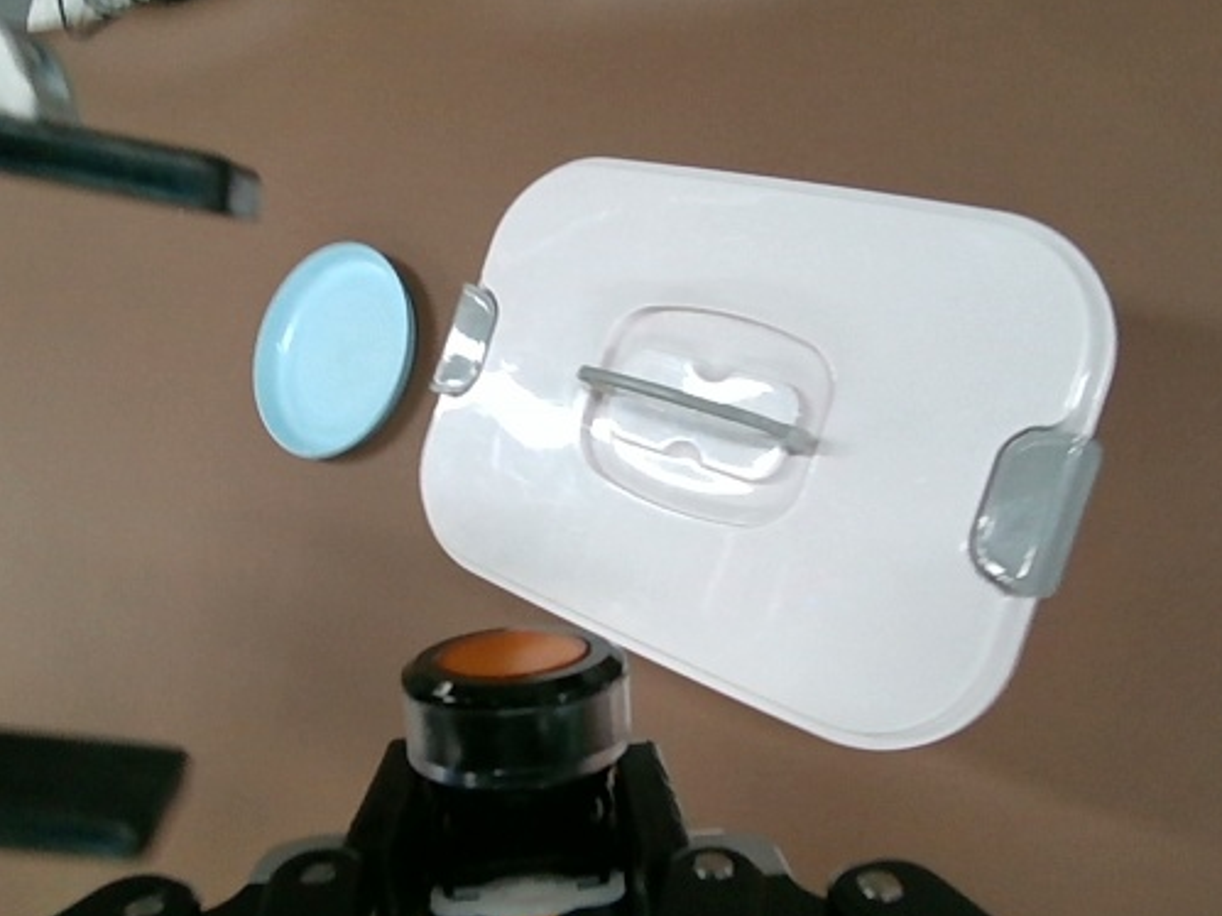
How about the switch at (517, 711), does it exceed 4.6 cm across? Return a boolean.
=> False
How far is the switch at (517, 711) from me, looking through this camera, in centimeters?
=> 13 cm.
